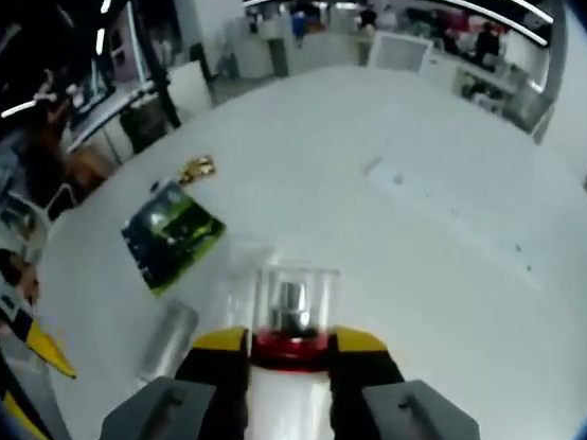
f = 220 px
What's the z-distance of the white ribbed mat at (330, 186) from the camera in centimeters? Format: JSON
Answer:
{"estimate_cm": null}
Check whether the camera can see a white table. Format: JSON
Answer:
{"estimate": true}
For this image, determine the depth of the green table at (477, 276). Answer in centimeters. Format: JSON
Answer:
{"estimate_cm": null}
